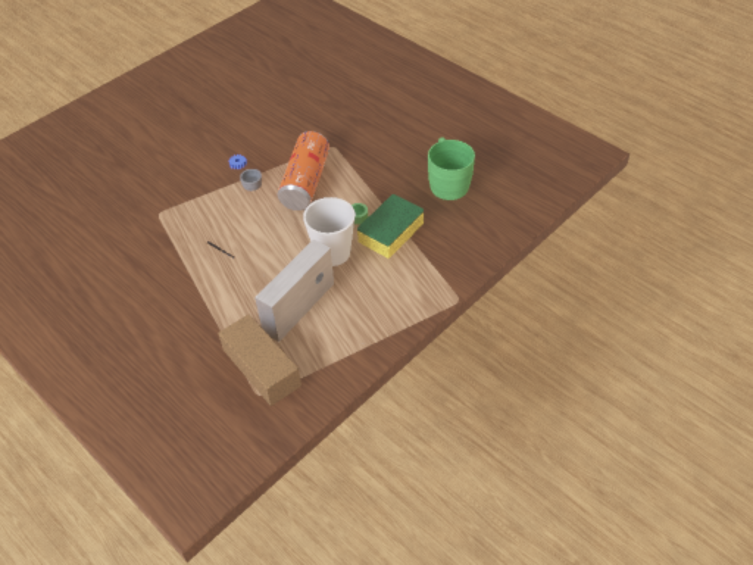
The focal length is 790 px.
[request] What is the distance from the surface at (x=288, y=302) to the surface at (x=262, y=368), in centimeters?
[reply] 9.9cm
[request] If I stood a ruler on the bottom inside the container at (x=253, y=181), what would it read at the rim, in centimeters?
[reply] 1.3cm
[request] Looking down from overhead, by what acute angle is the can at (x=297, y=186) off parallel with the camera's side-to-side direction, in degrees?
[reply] 79 degrees
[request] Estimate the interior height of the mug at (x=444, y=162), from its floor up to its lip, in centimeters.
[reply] 6.2cm
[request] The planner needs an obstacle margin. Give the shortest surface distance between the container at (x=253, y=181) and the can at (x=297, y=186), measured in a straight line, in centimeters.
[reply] 4.1cm
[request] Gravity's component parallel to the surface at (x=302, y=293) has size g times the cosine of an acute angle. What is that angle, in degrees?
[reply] 0 degrees
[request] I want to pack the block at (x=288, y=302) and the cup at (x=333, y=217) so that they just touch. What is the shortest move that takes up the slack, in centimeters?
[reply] 1.1cm
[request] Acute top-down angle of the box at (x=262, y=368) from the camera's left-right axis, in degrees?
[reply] 51 degrees
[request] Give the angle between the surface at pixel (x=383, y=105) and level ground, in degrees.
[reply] 0 degrees
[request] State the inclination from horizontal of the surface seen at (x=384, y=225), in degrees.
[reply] 0 degrees
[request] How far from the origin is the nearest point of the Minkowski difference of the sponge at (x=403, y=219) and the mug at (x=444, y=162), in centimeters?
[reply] 5.5cm
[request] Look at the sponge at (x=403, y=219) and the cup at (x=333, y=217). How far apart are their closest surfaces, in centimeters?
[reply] 1.2cm
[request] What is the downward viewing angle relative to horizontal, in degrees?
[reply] 50 degrees
